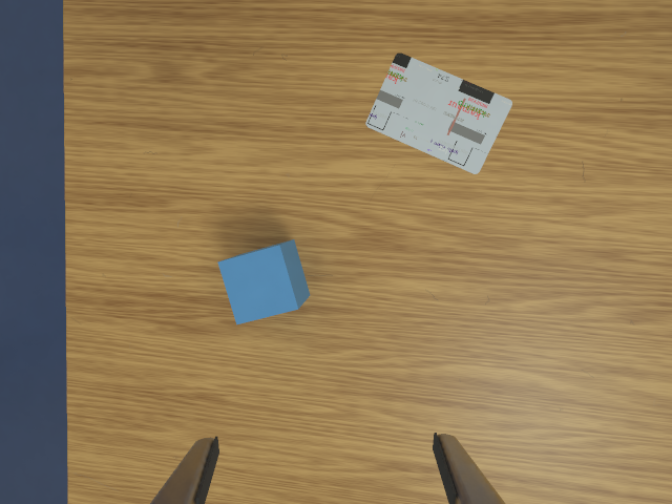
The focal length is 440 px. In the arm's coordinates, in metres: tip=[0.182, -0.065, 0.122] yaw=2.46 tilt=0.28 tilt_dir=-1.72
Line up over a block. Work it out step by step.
Block: at (265, 281)
Spot straight below the gripper: (361, 307)
Offset right in the picture ≈ -0.061 m
Offset up in the picture ≈ 0.026 m
Picture right, in the arm's axes = (cos(yaw), sin(yaw)) = (cos(2.46), sin(2.46)) = (-0.777, 0.630)
Picture up, in the arm's axes = (-sin(yaw), cos(yaw)) = (-0.630, -0.777)
Move = offset right × picture right + offset up × picture up = -0.061 × (-0.777, 0.630) + 0.026 × (-0.630, -0.777) = (0.031, -0.059) m
Target = tip + move = (0.182, -0.065) + (0.031, -0.059) = (0.213, -0.124) m
Length of the move = √(0.031² + (-0.059)²) = 0.067 m
Lined up to begin with (within 0.02 m)? 0.067 ≥ 0.02, so no
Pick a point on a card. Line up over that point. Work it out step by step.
Card: at (438, 113)
Spot straight below the gripper: (361, 307)
Offset right in the picture ≈ 0.052 m
Offset up in the picture ≈ 0.137 m
Picture right, in the arm's axes = (cos(yaw), sin(yaw)) = (cos(2.46), sin(2.46)) = (-0.777, 0.630)
Picture up, in the arm's axes = (-sin(yaw), cos(yaw)) = (-0.630, -0.777)
Move = offset right × picture right + offset up × picture up = 0.052 × (-0.777, 0.630) + 0.137 × (-0.630, -0.777) = (-0.127, -0.074) m
Target = tip + move = (0.182, -0.065) + (-0.127, -0.074) = (0.055, -0.139) m
Length of the move = √((-0.127)² + (-0.074)²) = 0.147 m
Lined up to begin with (within 0.02 m)? 0.147 ≥ 0.02, so no
